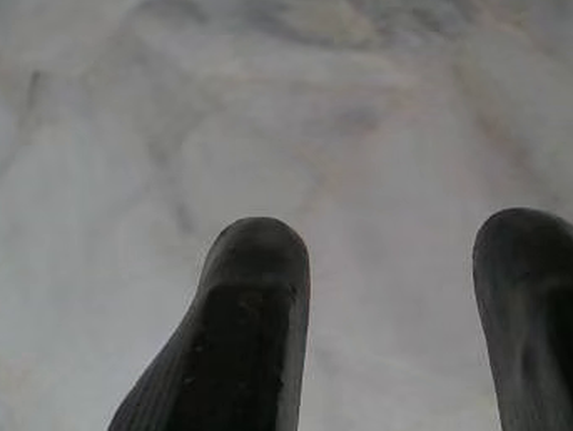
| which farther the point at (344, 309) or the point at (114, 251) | The point at (114, 251) |
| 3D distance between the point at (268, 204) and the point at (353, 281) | 124 mm |
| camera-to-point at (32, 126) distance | 834 mm |
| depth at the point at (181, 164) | 769 mm |
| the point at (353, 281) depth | 675 mm |
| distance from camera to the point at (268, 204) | 720 mm |
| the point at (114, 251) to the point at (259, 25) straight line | 303 mm |
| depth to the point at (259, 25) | 784 mm |
